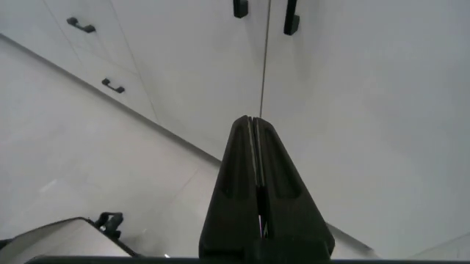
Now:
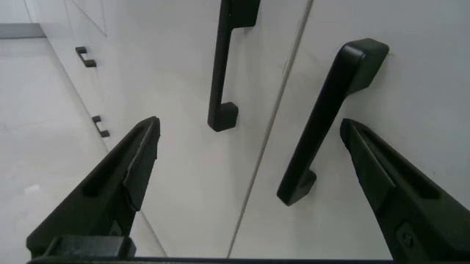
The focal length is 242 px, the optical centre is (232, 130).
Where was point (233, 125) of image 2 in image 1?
[247, 13]
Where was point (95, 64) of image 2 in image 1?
[94, 29]
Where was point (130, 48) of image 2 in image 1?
out of view
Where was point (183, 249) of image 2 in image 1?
[226, 130]
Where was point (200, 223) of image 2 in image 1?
[236, 97]
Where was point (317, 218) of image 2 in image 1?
[303, 41]
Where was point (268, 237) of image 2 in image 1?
[282, 72]
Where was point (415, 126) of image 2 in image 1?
out of view
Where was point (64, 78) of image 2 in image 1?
[40, 64]
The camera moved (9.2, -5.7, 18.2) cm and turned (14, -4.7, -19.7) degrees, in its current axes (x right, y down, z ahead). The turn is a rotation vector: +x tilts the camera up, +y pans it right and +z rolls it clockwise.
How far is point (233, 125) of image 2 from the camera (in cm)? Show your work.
Same point in image 1: (247, 13)
Lens distortion: small
Corrected for the turn = (247, 13) rotated by (-14, 4.7, 19.7) degrees = (291, 91)
Disparity in x = 291 − 233 = 58 px
Pixels from centre = 291 − 232 = 59 px
Depth = (focal length × move right − pixels from centre × move ahead) / disparity = (242 × 9.2 − 59 × 18.2) / 58 = (2226.4 − 1073.8) / 58 = 1152.6 / 58 = 19.9 cm
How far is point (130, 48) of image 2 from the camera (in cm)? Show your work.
Same point in image 1: out of view, so can't triangulate
Estimated depth ≈ 34.9 cm
